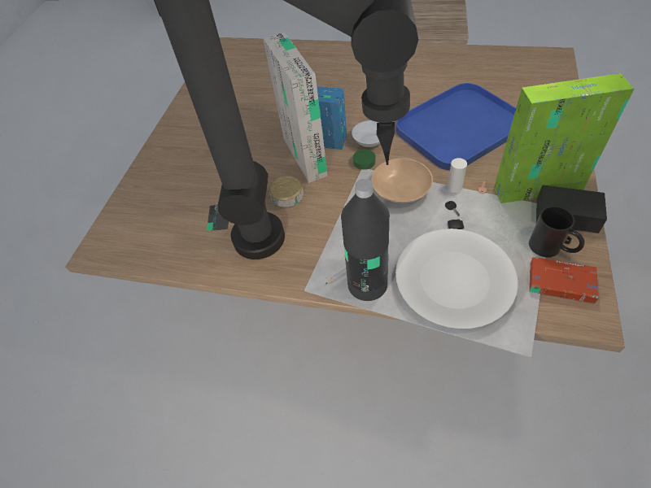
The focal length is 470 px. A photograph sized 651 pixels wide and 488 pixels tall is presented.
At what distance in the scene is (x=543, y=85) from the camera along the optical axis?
931 mm

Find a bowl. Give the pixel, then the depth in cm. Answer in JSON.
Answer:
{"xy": [402, 180], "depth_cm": 120.2}

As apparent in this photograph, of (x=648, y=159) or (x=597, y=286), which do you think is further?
(x=648, y=159)

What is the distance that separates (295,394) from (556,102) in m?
1.150

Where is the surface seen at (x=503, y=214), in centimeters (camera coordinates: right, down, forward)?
(42.3, -7.1, 111.3)

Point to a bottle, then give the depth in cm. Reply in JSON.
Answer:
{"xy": [366, 242], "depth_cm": 83.8}

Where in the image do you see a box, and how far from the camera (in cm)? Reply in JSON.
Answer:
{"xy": [578, 204], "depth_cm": 104.7}

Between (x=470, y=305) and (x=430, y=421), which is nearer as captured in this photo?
(x=470, y=305)

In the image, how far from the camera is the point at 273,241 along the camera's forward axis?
3.562 feet

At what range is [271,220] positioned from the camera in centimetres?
112.4

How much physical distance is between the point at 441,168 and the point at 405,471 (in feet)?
2.921

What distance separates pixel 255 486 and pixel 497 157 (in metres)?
1.176

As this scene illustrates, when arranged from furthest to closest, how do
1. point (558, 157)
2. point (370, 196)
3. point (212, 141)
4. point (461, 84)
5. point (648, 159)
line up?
point (648, 159)
point (461, 84)
point (558, 157)
point (212, 141)
point (370, 196)

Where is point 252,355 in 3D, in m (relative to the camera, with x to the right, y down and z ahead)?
(-0.258, 0.394, 1.657)

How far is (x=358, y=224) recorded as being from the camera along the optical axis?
0.814 metres

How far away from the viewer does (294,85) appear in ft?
3.290

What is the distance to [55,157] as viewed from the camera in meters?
2.422

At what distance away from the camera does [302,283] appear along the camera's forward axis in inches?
41.34

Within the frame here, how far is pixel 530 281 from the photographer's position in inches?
39.04

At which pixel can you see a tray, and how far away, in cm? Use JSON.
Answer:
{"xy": [457, 124], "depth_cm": 131.8}

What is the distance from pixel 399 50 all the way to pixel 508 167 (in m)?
0.495
